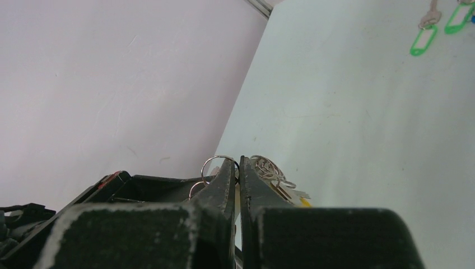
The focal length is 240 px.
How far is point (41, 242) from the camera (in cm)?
15.3
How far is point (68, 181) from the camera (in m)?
0.615
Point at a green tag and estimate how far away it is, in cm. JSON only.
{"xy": [426, 36], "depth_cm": 35.7}
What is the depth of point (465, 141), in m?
0.277
